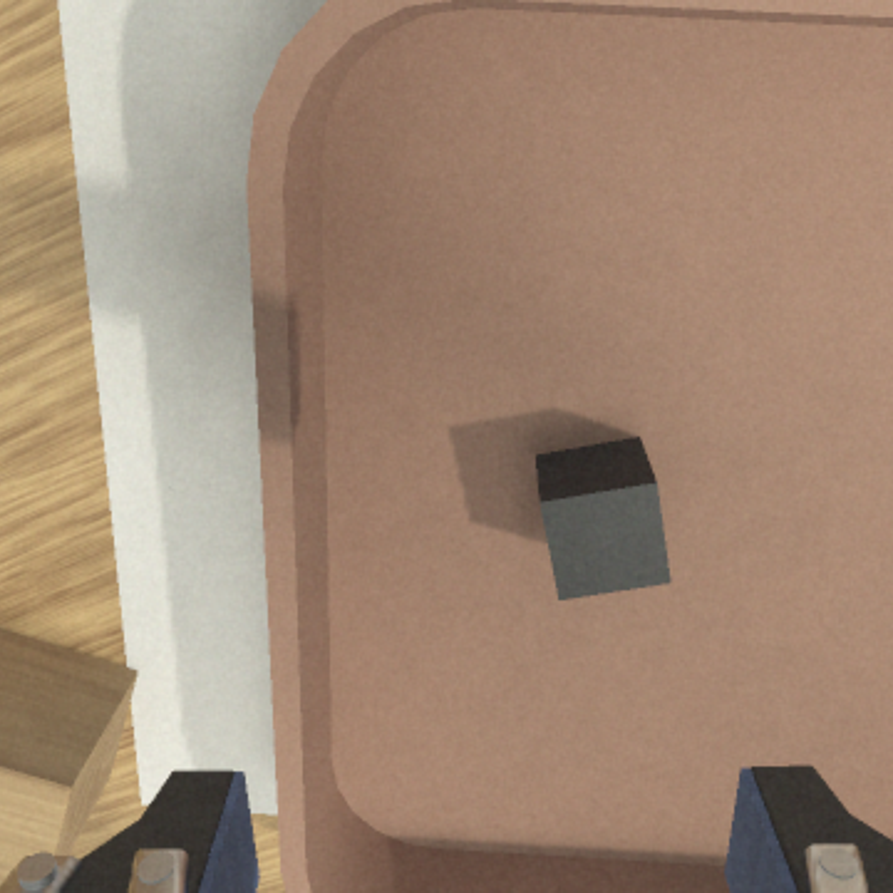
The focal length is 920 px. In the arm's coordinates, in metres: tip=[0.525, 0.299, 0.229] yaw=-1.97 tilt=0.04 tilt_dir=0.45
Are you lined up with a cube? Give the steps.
Cube: pixel (601, 519)
Going straight down, the gripper lands at: (494, 441)
Offset right in the picture: about 0.029 m
Offset up in the picture: about -0.009 m
Picture right, in the arm's axes = (cos(yaw), sin(yaw)) = (cos(-1.97), sin(-1.97)) = (-0.389, -0.921)
Picture up, in the arm's axes = (-sin(yaw), cos(yaw)) = (0.921, -0.389)
Move = offset right * picture right + offset up * picture up = 0.029 * (-0.389, -0.921) + (-0.009) * (0.921, -0.389) = (-0.020, -0.023) m
New position = tip + move = (0.525, 0.299) + (-0.020, -0.023) = (0.505, 0.276) m
Length of the move = sqrt((-0.020)^2 + (-0.023)^2) = 0.030 m
Lined up (within 0.02 m)? 0.030 >= 0.02, so no
